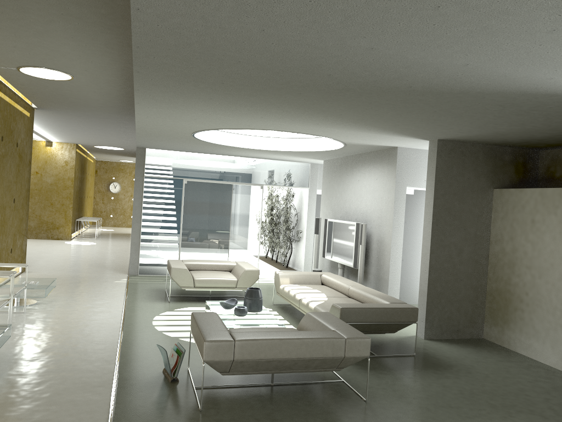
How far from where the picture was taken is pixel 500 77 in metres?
3.47

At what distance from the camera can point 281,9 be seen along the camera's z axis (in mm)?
2506

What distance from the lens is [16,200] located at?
8.85 m

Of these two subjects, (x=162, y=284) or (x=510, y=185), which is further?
(x=162, y=284)

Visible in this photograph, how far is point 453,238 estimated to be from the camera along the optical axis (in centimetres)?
665

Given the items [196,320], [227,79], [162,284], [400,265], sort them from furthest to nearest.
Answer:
1. [162,284]
2. [400,265]
3. [196,320]
4. [227,79]

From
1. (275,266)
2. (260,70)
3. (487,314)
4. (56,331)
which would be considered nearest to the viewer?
(260,70)

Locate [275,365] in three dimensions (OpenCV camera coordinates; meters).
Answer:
(-0.04, 1.31, 4.14)

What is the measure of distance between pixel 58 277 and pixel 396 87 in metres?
7.93

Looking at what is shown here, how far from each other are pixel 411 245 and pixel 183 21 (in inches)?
234

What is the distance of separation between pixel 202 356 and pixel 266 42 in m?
2.47

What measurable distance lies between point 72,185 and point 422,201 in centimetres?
1277

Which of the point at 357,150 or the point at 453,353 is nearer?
the point at 453,353

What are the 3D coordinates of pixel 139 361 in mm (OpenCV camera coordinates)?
(-1449, 1539, 4971)

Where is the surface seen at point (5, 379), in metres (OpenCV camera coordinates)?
(-2.42, 1.49, 4.29)

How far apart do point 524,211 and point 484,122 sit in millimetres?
1737

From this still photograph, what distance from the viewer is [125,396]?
13.4 feet

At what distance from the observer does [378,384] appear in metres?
4.77

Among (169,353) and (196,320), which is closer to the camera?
(196,320)

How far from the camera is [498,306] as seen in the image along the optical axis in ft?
21.6

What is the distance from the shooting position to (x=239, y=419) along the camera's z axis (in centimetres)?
380

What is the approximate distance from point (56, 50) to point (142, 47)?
2950mm

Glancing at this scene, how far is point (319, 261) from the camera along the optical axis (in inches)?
411
